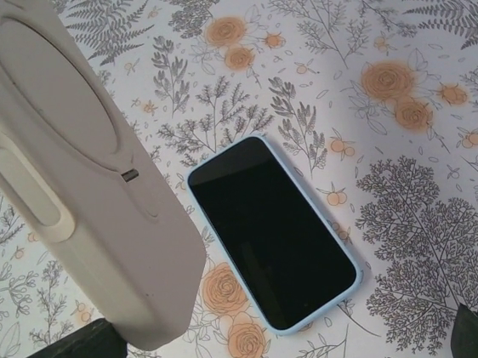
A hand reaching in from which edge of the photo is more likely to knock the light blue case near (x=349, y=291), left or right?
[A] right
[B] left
[A] right
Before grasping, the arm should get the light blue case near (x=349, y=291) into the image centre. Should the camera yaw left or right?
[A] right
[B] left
[A] right
